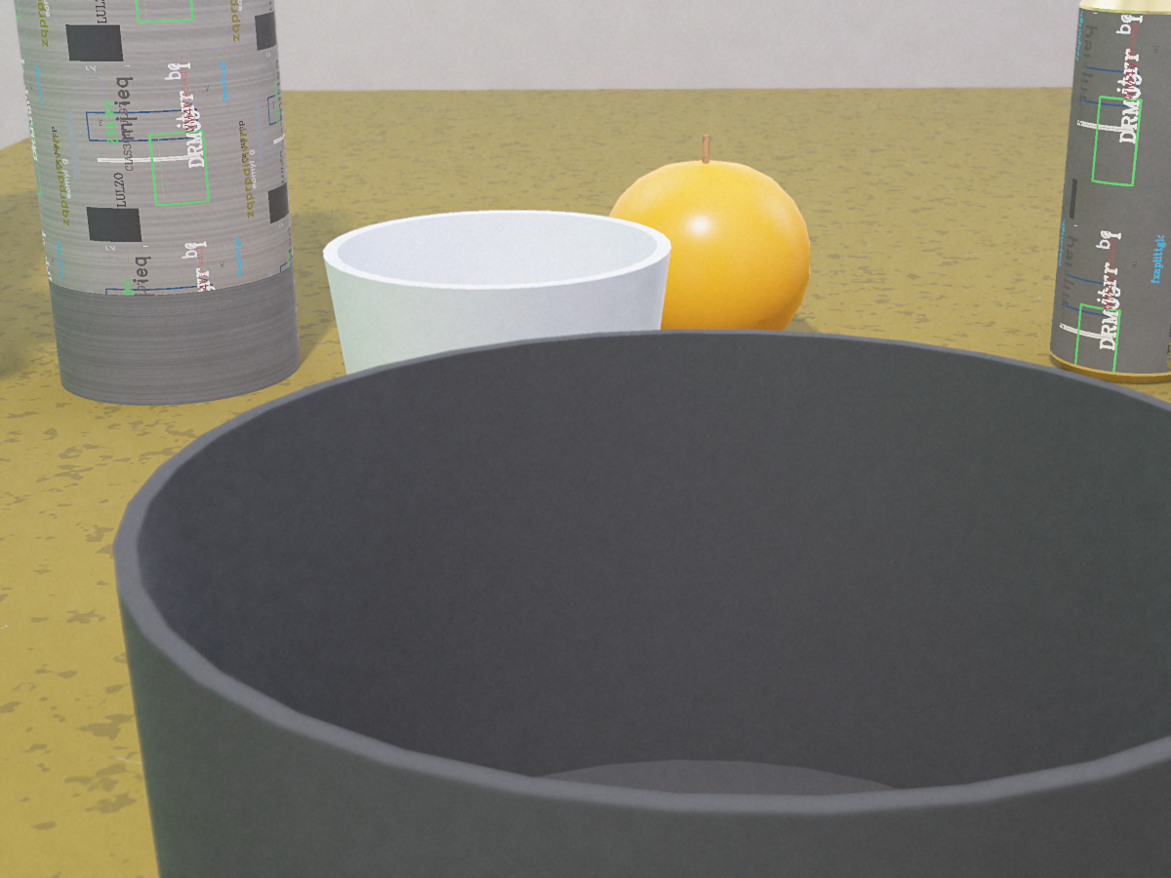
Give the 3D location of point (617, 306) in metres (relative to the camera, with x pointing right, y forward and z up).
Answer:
(0.007, 0.355, 0.028)

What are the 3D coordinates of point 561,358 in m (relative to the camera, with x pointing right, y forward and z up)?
(-0.005, 0.312, 0.015)

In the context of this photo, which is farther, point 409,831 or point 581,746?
point 581,746

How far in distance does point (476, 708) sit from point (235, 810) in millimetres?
141

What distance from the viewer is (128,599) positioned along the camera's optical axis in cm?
20.4

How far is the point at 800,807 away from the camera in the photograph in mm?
158

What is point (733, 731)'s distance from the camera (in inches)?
13.37

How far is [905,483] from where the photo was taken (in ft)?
1.024

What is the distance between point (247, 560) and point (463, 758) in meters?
0.076

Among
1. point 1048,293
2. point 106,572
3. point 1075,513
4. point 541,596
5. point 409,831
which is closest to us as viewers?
point 409,831

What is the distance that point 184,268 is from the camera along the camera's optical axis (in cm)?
56.7

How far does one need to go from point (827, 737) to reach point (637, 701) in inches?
1.54

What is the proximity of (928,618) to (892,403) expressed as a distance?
43 mm

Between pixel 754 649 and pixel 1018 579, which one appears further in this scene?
pixel 754 649

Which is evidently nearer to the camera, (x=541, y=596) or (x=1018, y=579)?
(x=1018, y=579)

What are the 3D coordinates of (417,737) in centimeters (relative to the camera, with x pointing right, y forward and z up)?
(-3.2, 31.8, -5.7)

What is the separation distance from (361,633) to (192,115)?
302 mm

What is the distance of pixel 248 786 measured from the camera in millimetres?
182

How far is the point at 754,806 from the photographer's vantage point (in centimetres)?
15.8

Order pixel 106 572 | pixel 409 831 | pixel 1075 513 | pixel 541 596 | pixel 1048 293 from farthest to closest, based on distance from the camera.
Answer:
pixel 1048 293 → pixel 106 572 → pixel 541 596 → pixel 1075 513 → pixel 409 831

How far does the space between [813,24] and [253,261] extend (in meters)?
2.574

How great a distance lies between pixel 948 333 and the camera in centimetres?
65.7

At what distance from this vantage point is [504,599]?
32.2 centimetres
